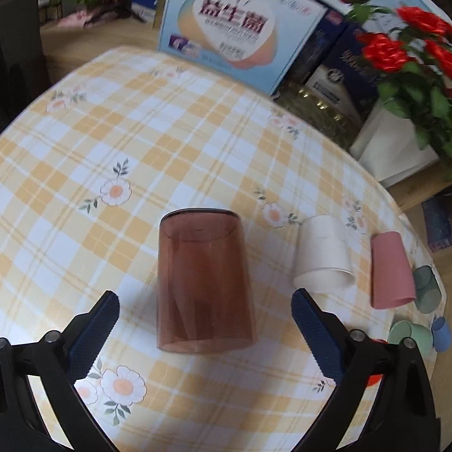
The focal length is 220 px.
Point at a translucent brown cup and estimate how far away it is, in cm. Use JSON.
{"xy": [204, 299], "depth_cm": 12.2}
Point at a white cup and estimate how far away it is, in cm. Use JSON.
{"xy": [323, 263], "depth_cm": 16.6}
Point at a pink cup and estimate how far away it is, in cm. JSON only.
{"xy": [387, 244], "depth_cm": 23.1}
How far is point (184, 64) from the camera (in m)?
0.299
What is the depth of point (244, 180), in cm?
23.8
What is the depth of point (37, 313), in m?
0.137
